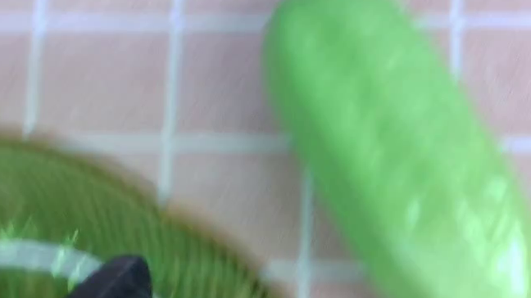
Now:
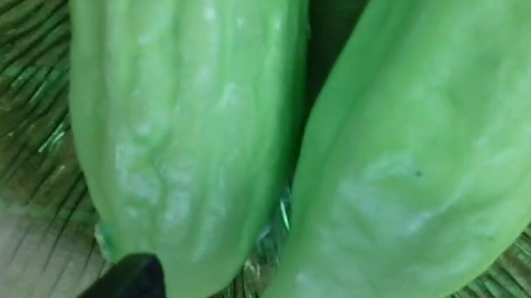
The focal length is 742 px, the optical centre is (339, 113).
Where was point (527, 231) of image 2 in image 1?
out of view
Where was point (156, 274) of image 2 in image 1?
on the gripper
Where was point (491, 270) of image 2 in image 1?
out of view
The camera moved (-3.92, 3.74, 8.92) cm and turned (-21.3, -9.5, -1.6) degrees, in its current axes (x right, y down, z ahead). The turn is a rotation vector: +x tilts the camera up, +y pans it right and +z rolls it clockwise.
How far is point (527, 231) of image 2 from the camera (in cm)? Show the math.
In image 1: out of view, so can't triangulate
Estimated depth ≈ 18.5 cm
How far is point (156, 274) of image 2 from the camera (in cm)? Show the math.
In image 1: it moves with the camera, so can't triangulate
Estimated depth ≈ 11.3 cm
